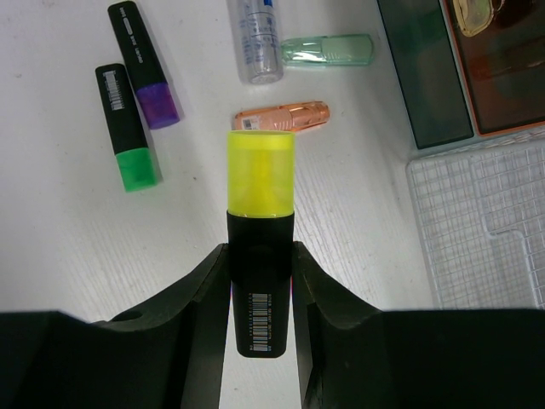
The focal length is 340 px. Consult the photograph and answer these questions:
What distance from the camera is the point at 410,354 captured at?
0.031m

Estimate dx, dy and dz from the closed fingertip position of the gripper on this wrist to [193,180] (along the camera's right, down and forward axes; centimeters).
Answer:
(-6.5, -4.3, 14.5)

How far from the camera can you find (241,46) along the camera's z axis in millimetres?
295

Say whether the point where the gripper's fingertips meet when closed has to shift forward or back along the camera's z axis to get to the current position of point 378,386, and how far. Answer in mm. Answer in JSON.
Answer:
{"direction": "back", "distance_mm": 116}

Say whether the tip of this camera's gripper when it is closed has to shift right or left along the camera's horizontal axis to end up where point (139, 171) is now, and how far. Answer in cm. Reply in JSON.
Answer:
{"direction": "left", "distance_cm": 10.5}

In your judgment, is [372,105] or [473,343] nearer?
[473,343]

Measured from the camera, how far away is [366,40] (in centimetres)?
29.8

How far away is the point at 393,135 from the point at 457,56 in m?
0.094

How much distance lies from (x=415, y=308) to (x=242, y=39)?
293mm

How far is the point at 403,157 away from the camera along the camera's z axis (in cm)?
31.9

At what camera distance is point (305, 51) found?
11.52 inches

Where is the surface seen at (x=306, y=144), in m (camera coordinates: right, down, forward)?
(0.030, -0.057, 0.306)

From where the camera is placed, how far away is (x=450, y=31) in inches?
9.08

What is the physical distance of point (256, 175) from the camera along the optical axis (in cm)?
12.5

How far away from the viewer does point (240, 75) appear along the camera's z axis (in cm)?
29.6

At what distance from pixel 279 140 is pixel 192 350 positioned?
0.078 m

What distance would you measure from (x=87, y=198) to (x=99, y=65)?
4.42 inches

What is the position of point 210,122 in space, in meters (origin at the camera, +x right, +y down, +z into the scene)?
(-0.055, -0.074, 0.294)

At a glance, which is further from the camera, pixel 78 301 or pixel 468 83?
pixel 78 301

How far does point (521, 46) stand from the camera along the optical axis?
18.7 cm

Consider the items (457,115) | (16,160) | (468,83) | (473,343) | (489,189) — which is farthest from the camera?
(489,189)

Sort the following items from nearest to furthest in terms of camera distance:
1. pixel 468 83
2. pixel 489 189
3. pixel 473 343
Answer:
pixel 473 343
pixel 468 83
pixel 489 189

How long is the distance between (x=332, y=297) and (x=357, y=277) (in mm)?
245

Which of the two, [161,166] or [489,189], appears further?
[489,189]

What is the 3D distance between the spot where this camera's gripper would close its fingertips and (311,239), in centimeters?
16.6

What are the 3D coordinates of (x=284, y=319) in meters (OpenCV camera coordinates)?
(0.005, 0.050, 0.151)

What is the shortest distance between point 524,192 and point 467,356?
1.263 ft
